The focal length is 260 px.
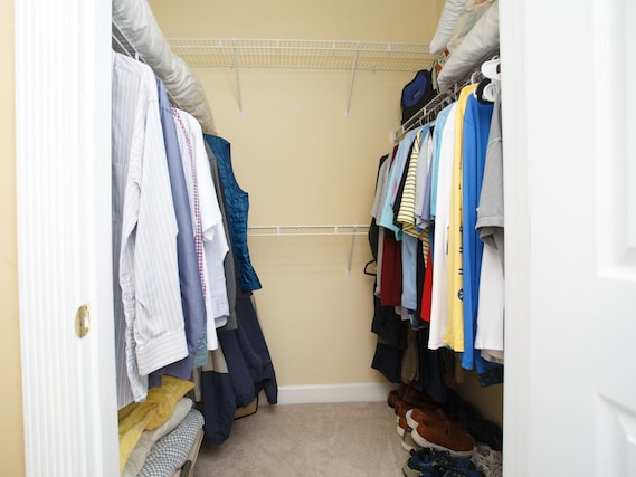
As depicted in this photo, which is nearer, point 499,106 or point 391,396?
point 499,106

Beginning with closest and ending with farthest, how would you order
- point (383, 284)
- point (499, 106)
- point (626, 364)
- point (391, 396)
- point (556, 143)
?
point (626, 364) → point (556, 143) → point (499, 106) → point (383, 284) → point (391, 396)

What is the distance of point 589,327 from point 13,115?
98 cm

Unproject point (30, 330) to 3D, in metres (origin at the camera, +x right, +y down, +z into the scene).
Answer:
(-0.48, 0.15, 0.41)

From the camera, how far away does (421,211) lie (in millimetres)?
908

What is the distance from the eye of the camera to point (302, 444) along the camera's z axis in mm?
1317

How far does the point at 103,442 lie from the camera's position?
451 millimetres

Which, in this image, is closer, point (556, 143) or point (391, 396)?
point (556, 143)

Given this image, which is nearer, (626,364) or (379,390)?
(626,364)

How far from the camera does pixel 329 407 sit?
1.62 metres

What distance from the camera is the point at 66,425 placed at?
411 millimetres

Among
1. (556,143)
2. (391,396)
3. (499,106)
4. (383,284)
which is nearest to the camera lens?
(556,143)

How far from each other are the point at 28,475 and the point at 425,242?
44.6 inches

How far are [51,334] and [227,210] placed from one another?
0.73 metres

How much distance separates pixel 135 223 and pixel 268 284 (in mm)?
1154

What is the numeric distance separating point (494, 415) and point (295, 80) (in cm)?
214

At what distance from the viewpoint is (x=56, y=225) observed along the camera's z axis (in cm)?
41

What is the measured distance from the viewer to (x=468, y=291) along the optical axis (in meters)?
0.75

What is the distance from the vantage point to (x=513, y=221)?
54 cm

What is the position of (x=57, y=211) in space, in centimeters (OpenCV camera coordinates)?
(-43, -4, 41)

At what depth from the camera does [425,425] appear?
1289mm

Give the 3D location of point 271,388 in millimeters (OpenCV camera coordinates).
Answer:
(-272, 844, 1459)

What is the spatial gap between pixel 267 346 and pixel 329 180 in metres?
1.13
